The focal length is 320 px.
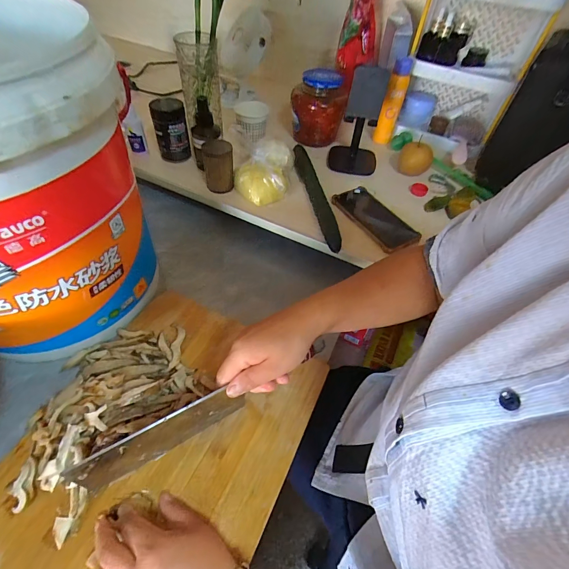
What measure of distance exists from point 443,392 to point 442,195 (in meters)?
0.56

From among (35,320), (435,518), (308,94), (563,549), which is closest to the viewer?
(563,549)

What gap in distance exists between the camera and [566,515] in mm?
157

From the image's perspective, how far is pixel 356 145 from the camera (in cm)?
72.4

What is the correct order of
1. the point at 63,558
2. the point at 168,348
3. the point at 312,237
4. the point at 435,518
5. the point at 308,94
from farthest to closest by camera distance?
the point at 308,94
the point at 312,237
the point at 168,348
the point at 63,558
the point at 435,518

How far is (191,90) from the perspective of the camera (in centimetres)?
63.0

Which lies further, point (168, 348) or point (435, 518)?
point (168, 348)

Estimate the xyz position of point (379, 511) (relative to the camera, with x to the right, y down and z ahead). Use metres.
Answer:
(0.086, 0.206, 0.293)

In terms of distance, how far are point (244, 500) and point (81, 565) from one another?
15.8cm

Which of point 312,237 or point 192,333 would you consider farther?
point 312,237

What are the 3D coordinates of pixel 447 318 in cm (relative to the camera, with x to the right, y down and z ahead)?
(13.1, 2.7, 25.9)

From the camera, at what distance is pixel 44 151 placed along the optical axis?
26.7cm

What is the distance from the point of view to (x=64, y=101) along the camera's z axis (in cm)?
26.4

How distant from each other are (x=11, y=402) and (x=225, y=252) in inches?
15.14

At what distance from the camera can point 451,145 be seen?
0.77 meters

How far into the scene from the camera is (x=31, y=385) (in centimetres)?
43.4

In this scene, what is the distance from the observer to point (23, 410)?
1.366 ft

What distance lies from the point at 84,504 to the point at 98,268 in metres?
0.25

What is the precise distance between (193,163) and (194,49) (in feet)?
0.65

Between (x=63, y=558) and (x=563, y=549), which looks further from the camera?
(x=63, y=558)

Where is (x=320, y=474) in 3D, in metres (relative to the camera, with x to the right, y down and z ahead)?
(0.045, 0.237, 0.402)

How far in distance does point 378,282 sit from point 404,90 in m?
0.56

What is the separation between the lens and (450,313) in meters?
0.26
